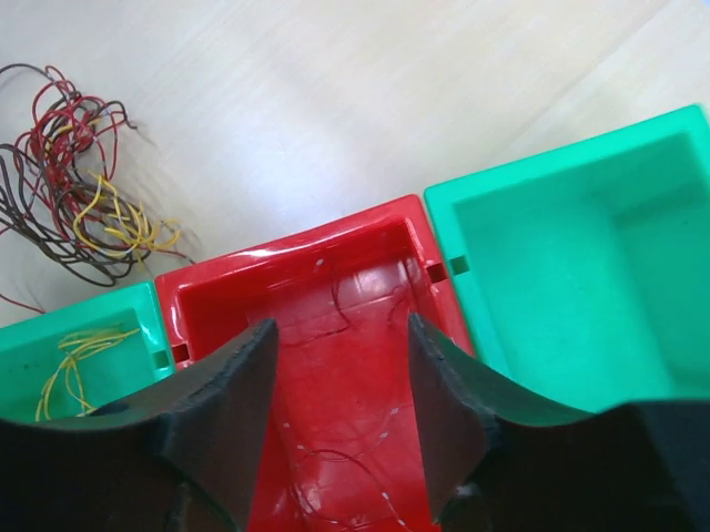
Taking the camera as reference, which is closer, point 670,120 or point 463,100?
point 670,120

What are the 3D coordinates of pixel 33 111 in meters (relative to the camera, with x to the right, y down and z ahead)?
(-0.213, -0.104, 0.285)

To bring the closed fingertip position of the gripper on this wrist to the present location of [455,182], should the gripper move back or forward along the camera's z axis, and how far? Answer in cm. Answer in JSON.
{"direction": "forward", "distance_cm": 3.1}

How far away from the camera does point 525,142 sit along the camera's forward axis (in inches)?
10.19

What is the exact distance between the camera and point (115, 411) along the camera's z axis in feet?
0.236

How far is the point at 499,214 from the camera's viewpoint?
0.233 metres

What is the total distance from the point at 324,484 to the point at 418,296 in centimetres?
12.0

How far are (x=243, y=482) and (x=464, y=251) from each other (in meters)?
0.118

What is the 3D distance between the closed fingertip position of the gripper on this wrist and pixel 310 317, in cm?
11.0

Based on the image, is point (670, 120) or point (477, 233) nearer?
point (670, 120)

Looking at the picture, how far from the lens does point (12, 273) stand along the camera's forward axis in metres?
0.280

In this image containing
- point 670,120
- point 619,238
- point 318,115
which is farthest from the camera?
point 318,115

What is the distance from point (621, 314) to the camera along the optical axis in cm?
24.2

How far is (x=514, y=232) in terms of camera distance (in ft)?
0.826

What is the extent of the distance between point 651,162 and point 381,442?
0.644 feet

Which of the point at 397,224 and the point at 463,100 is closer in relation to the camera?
the point at 397,224

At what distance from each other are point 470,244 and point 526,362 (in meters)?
0.073

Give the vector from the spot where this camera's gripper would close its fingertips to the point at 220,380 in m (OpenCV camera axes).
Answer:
(-0.023, 0.004, -0.058)

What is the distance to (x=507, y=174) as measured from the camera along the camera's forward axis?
0.179 m

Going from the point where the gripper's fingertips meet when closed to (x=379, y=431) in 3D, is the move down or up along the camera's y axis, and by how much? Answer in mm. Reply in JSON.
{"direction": "down", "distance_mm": 73}

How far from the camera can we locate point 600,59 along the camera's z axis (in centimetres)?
25.9

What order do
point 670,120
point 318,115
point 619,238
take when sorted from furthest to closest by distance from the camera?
point 318,115, point 619,238, point 670,120

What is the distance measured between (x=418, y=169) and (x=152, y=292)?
16.2cm

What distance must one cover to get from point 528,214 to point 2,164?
0.330 meters

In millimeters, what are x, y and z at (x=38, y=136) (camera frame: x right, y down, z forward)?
(-183, -76, 248)

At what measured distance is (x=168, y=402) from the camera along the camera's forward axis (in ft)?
0.254

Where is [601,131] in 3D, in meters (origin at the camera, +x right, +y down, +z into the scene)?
(0.144, -0.081, 0.255)
